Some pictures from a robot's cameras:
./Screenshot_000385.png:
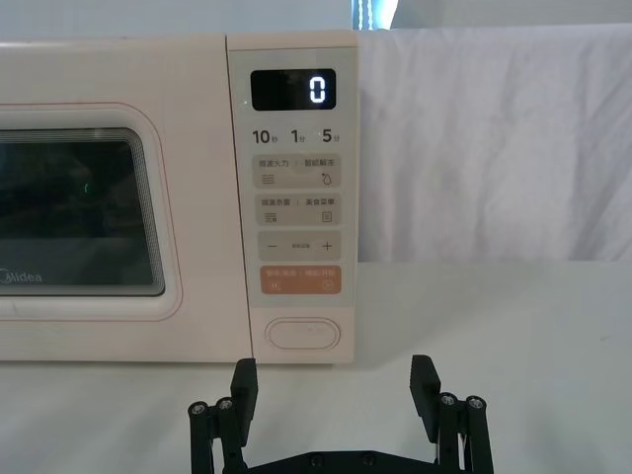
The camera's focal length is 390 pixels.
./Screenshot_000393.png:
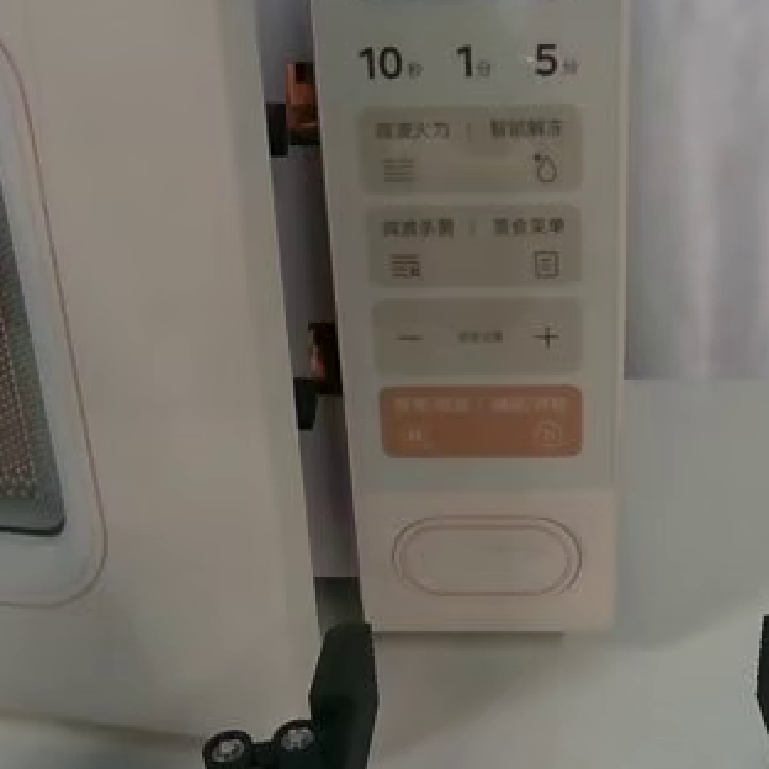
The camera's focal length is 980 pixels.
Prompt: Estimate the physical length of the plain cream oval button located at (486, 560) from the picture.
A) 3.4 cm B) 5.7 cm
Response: B) 5.7 cm

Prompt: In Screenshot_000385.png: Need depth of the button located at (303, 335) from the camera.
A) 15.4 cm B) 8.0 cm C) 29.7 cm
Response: C) 29.7 cm

